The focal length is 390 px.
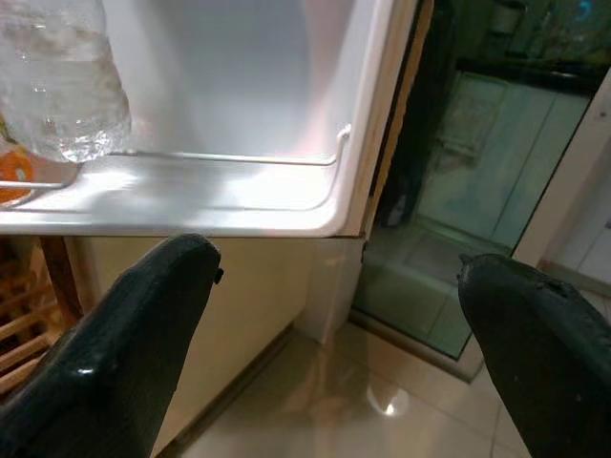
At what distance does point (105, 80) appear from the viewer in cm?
25.8

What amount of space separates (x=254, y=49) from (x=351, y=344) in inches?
34.26

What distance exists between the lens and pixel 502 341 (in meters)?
0.081

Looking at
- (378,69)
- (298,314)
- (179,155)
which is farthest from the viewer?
(298,314)

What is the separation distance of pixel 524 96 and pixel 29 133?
3.982 ft

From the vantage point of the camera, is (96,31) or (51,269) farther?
(51,269)

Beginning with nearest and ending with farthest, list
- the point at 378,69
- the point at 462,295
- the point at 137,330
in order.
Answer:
the point at 137,330 → the point at 462,295 → the point at 378,69

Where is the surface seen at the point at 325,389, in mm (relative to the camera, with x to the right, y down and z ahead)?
(47, 386, 898)

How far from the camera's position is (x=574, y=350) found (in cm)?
6.2

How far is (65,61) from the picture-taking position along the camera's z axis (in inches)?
9.55

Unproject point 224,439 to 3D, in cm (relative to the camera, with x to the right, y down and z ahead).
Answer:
(-16.9, 45.0, 80.1)

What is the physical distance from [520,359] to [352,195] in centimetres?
21.0

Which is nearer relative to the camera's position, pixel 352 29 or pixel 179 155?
pixel 352 29

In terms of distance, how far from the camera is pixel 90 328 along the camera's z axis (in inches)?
2.39

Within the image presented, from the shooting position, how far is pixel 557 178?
768 millimetres

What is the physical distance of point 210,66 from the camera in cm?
26.5

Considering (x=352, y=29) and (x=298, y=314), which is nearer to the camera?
(x=352, y=29)

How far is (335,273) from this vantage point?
88.5 cm

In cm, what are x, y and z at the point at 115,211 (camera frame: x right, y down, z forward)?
(-13.3, -1.0, 26.8)

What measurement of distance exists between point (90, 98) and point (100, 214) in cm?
7.9

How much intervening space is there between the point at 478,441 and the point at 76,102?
38.94 inches

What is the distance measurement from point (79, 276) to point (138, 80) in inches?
11.36

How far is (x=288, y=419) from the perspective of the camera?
0.845 meters
